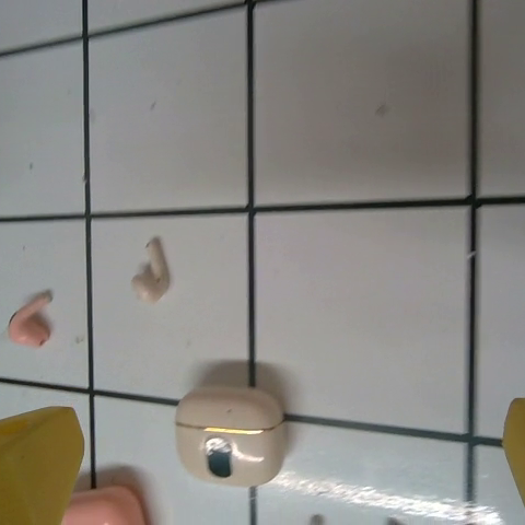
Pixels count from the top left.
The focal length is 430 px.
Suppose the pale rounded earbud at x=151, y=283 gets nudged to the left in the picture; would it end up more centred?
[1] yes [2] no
2
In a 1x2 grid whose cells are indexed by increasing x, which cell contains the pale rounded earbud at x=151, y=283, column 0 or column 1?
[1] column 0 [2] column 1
1
